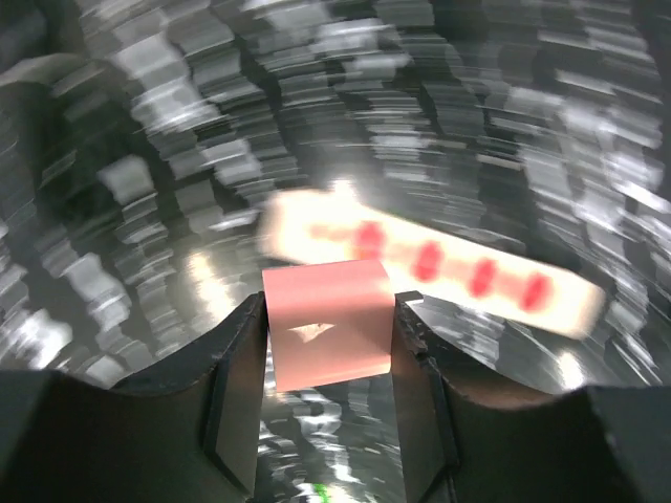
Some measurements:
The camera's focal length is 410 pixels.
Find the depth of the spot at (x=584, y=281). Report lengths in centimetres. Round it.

Roughly 35 cm.

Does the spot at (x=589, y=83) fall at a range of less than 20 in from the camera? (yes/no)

Yes

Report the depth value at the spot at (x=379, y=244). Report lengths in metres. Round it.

Depth: 0.29 m.

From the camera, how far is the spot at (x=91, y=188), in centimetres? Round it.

I'd estimate 28 cm.

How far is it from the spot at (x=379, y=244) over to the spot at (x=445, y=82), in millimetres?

134 mm

